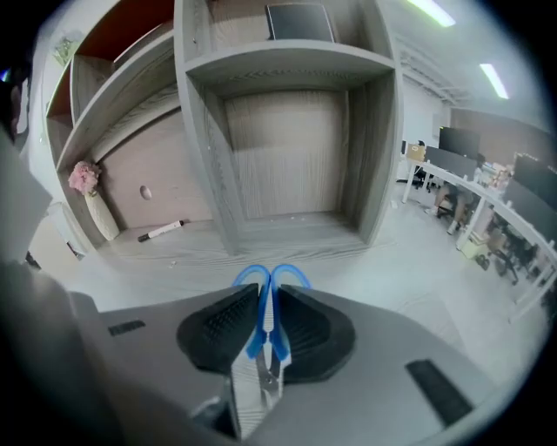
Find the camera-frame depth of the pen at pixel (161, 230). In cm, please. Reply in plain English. The z-distance from the camera to the pen at pixel (161, 230) is 30.3 centimetres.
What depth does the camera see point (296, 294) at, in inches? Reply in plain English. Point (296, 294) appears at a camera distance of 3.4 inches.
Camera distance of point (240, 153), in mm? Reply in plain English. The range from the camera to point (240, 153) is 247 millimetres.
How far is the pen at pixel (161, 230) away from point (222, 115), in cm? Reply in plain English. The distance of the pen at pixel (161, 230) from point (222, 115) is about 33.0 centimetres.
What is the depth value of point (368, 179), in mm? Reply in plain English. Point (368, 179) appears at a camera distance of 192 millimetres.
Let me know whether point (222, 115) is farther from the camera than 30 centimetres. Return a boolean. false
